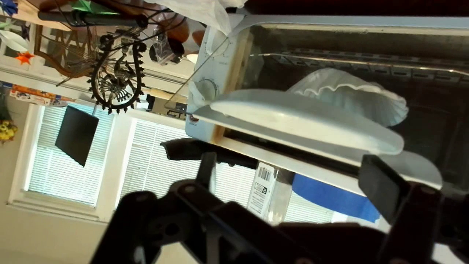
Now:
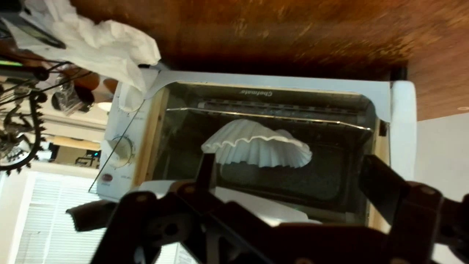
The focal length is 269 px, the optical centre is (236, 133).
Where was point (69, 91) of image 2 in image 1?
[163, 42]
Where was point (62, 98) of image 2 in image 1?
[157, 48]
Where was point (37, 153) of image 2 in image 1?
[139, 96]
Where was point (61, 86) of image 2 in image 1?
[157, 37]
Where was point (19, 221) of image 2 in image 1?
[125, 157]
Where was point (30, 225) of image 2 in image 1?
[133, 161]
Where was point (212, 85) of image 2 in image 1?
[298, 29]
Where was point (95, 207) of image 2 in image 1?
[183, 143]
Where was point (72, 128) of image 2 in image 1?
[165, 82]
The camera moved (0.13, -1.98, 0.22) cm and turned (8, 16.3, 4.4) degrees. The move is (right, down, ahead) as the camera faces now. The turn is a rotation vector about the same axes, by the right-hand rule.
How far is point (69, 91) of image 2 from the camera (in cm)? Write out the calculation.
Same point in image 1: (163, 42)
Lens distortion: small
Without the rotation = (163, 42) rotated by (-8, -16.3, -4.4) degrees = (70, 83)
Parallax in y = 83 − 91 = -8 px, too small to triangulate
Estimated depth ≈ 58.3 cm
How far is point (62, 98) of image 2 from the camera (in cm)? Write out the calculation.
Same point in image 1: (157, 48)
Lens distortion: small
Without the rotation = (157, 48) rotated by (-8, -16.3, -4.4) degrees = (62, 89)
Parallax in y = 89 − 98 = -9 px, too small to triangulate
Estimated depth ≈ 57.4 cm
